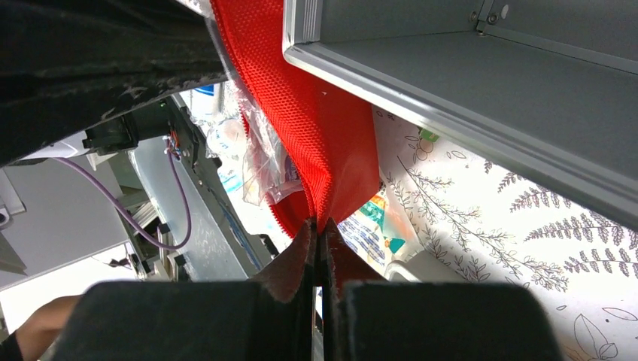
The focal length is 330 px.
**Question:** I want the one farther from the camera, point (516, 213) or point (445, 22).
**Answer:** point (516, 213)

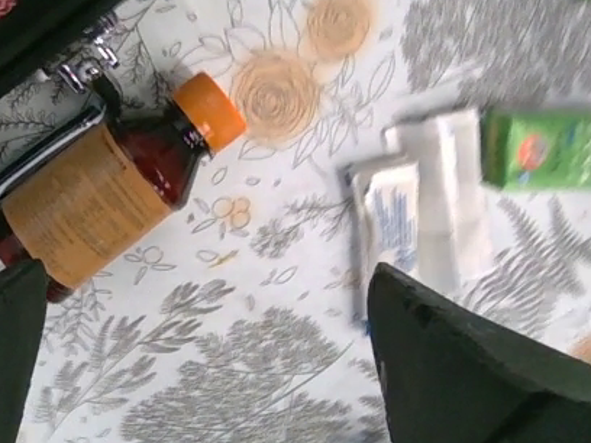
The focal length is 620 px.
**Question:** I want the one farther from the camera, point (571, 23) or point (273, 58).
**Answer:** point (571, 23)

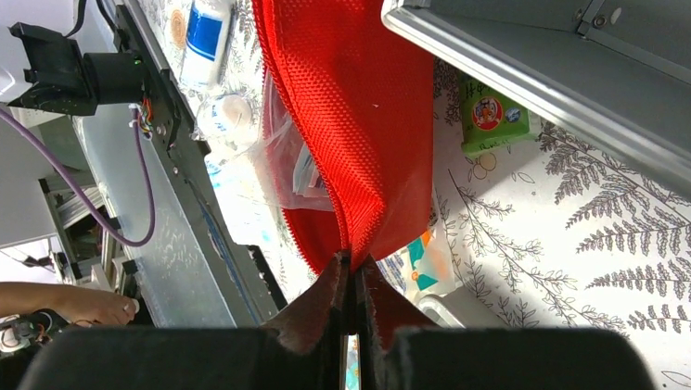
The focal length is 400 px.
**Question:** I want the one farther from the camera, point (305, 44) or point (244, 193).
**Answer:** point (244, 193)

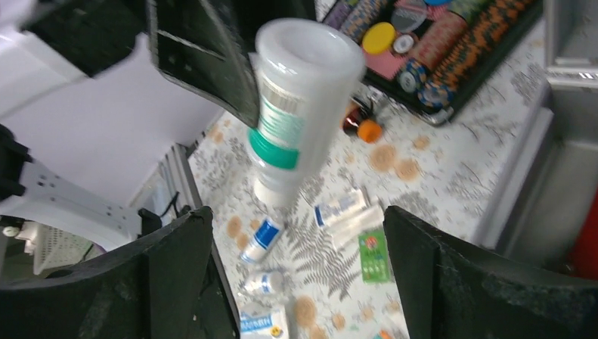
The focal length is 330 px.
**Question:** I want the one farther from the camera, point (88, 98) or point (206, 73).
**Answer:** point (88, 98)

